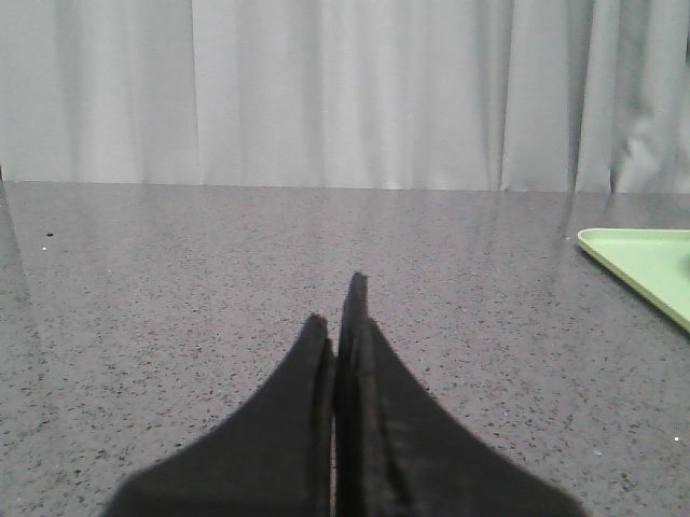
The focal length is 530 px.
Seen from the camera, of the point at (32,178) and the point at (325,437) the further one is the point at (32,178).
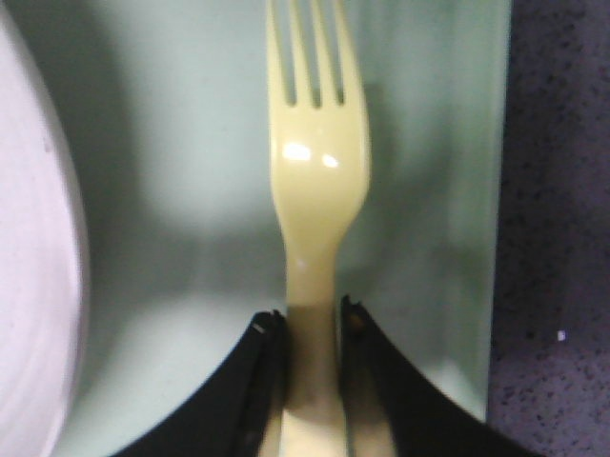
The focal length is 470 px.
Seen from the camera, of the point at (319,222) and the point at (169,192) the further one is the point at (169,192).
